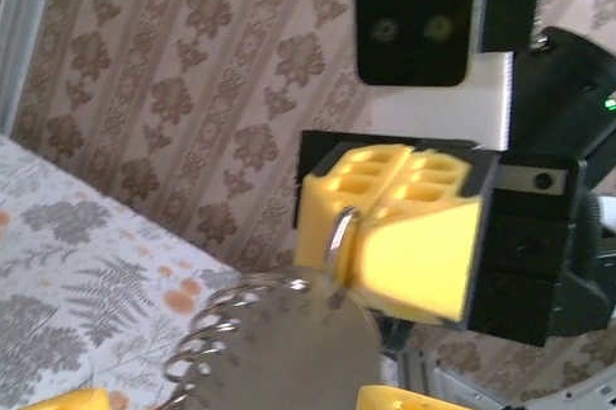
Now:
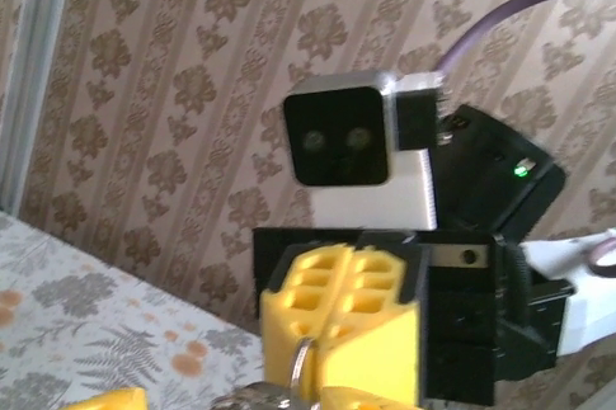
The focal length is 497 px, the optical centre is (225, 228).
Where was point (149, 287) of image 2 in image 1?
[144, 221]
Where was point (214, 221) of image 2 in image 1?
[217, 157]
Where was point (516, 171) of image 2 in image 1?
moved
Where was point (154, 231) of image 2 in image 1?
[153, 164]
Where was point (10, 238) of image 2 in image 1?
[1, 157]
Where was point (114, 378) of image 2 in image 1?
[104, 308]
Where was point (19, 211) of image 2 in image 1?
[12, 131]
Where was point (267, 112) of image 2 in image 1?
[285, 42]
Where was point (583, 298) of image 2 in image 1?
out of view
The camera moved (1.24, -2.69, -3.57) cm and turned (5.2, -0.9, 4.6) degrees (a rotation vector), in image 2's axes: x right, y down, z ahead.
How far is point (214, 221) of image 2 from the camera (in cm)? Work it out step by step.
Same point in image 1: (217, 157)
Lens distortion: small
Corrected for the turn = (217, 157) rotated by (-5.2, 0.9, -4.6) degrees = (221, 203)
Shift in y = 203 - 221 = -18 px
Pixels from centre = 203 - 228 = -25 px
Depth = (focal length × move down - pixels from centre × move ahead) / shift = (497 × (-2.69) - (-25) × (-3.57)) / (-18) = (-1336.93 - 89.25) / (-18) = -1426.18 / (-18) = 79.2 cm
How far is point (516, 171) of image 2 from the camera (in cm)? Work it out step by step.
Same point in image 1: it moved, so can't triangulate
Estimated depth ≈ 24.9 cm
